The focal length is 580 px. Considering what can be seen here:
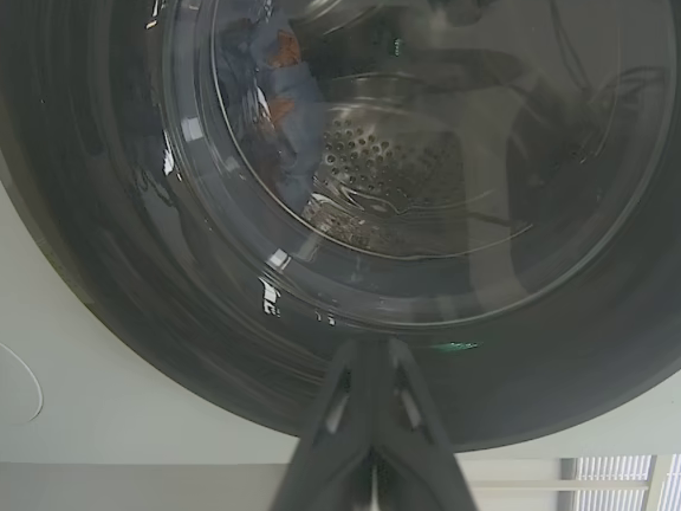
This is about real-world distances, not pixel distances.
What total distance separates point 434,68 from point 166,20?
15.9 centimetres

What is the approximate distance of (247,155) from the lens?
1.296 feet

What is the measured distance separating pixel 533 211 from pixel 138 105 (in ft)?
0.834

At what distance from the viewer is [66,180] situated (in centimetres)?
36.1

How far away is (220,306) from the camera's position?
1.325ft

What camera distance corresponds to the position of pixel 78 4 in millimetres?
317

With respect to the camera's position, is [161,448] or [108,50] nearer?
[108,50]

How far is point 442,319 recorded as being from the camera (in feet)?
1.321

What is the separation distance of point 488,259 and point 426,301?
0.053m

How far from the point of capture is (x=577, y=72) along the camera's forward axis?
1.117ft

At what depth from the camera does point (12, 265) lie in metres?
0.443

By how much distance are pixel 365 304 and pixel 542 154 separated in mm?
158

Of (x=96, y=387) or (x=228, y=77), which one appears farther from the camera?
(x=96, y=387)

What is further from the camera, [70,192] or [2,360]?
[2,360]

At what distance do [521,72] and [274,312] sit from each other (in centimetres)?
22.7

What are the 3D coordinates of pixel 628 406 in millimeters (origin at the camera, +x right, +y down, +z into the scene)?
(227, 119, 427)

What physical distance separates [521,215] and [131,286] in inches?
10.47

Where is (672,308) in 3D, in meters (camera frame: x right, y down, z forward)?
(0.210, 0.033, 0.343)

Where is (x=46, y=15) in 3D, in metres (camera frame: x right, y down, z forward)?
(-0.152, -0.125, 0.318)

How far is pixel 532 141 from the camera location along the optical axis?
0.365 m

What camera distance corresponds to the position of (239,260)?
402mm
